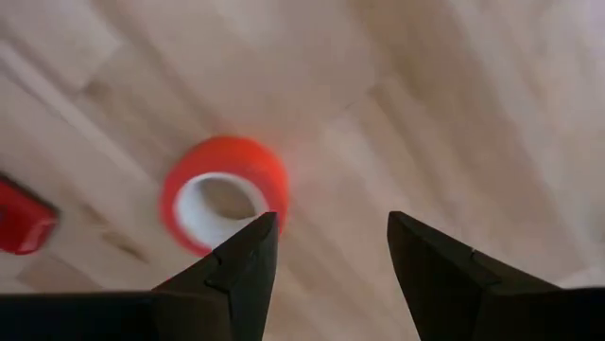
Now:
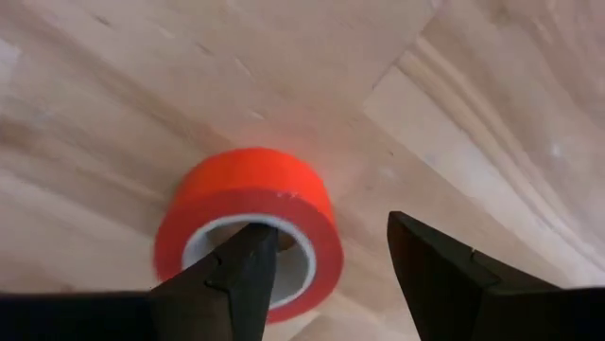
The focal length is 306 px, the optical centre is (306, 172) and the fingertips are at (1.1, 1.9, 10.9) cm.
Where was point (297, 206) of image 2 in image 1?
[264, 178]
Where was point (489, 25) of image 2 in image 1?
[409, 97]
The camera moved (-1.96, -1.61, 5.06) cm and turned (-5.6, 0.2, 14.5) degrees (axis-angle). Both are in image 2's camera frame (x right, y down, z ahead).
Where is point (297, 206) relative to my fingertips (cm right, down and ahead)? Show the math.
Same point in image 1: (264, 178)
Lens distortion: small
Corrected for the turn = (264, 178) rotated by (5.6, -0.2, -14.5) degrees = (262, 159)
Disparity in y = 159 - 206 = -47 px
Pixels from centre = 159 - 172 = -13 px
Depth = (focal length × move down - pixels from centre × move ahead) / disparity = (306 × (-1.61) - (-13) × 5.06) / (-47) = (-492.66 - (-65.78)) / (-47) = -426.88 / (-47) = 9.1 cm
Right of the camera = (x - centre x) × depth / focal length = (297 - 306) × 9.1 / 306 = -0.3 cm
Down from the camera = (y - centre y) × depth / focal length = (206 - 172) × 9.1 / 306 = 1.0 cm
From the fingertips = (right, down, depth) - fingertips = (-0.3, 1.0, 9.1) - (1.1, 1.9, 10.9) = (-1.4, -0.9, -1.8) cm
Is that point where the fingertips would close? maybe
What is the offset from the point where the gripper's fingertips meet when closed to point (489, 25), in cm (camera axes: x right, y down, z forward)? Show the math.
Same point in image 1: (409, 97)
Lens distortion: small
Corrected for the turn = (409, 97) rotated by (5.6, -0.2, -14.5) degrees = (385, 40)
Disparity in x = 385 - 489 = -104 px
Pixels from centre = 385 - 306 = 79 px
Depth = (focal length × move right - pixels from centre × move ahead) / disparity = (306 × (-1.96) - 79 × 5.06) / (-104) = (-599.76 - 399.74) / (-104) = -999.5 / (-104) = 9.6 cm
Right of the camera = (x - centre x) × depth / focal length = (489 - 306) × 9.6 / 306 = 5.7 cm
Down from the camera = (y - centre y) × depth / focal length = (25 - 172) × 9.6 / 306 = -4.6 cm
From the fingertips = (right, down, depth) - fingertips = (5.7, -4.6, 9.6) - (1.1, 1.9, 10.9) = (4.6, -6.5, -1.3) cm
Is that point where the fingertips would close? no
